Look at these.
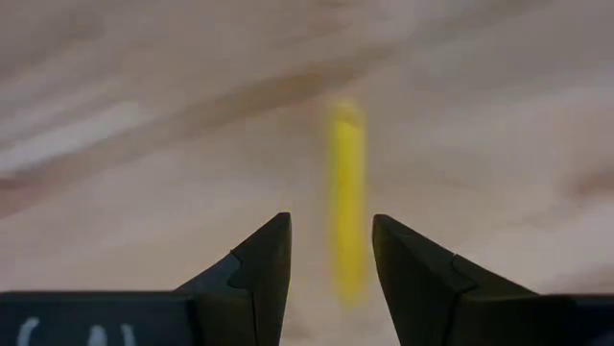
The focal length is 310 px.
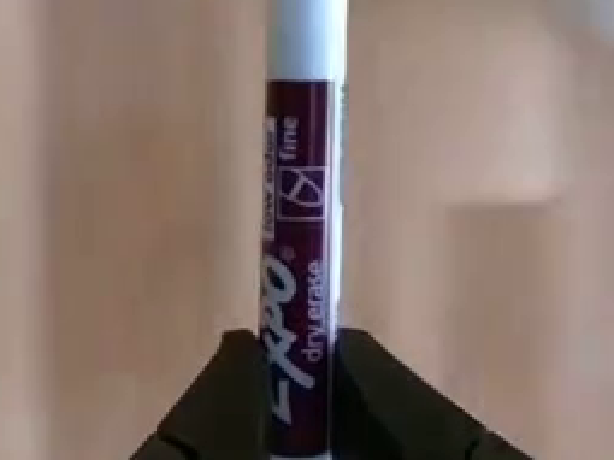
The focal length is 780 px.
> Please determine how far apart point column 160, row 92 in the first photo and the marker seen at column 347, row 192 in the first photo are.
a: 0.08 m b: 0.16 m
a
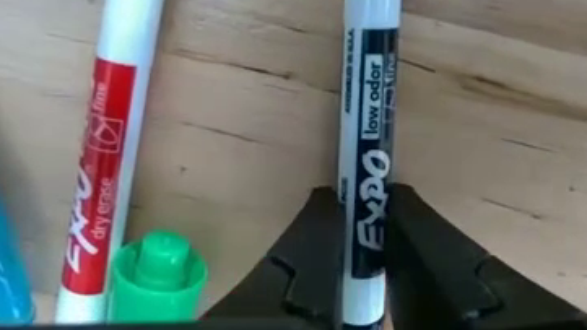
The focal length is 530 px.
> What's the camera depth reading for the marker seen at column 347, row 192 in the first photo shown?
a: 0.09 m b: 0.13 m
b
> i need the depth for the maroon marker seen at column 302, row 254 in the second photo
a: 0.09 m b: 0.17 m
a
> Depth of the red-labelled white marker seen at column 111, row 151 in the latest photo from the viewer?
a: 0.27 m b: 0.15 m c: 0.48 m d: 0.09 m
d
